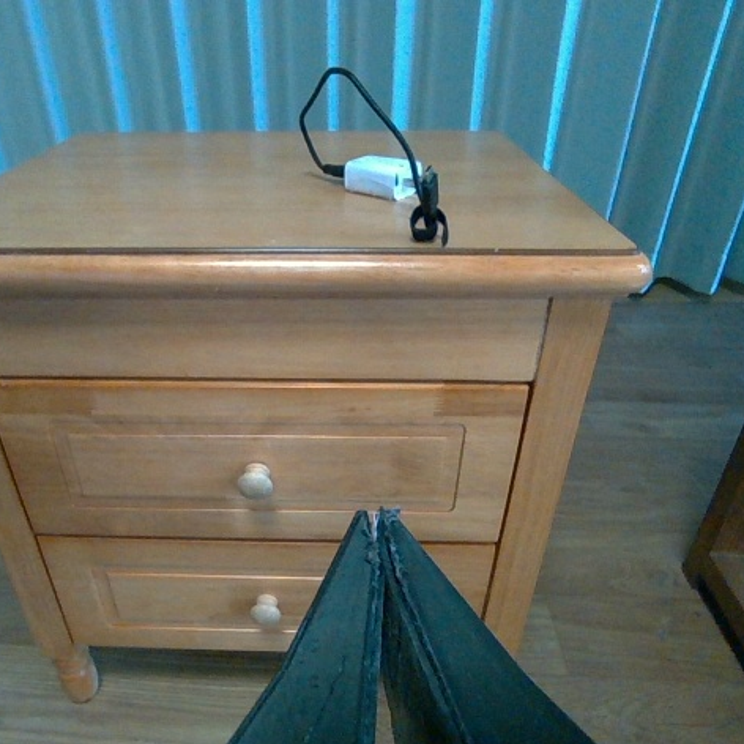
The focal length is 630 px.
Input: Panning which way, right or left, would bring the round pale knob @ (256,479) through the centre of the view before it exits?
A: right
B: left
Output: B
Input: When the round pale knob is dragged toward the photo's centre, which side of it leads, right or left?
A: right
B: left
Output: A
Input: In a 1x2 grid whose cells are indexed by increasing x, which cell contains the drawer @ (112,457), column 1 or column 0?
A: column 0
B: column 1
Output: A
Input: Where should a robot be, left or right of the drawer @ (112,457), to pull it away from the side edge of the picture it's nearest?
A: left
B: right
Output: B
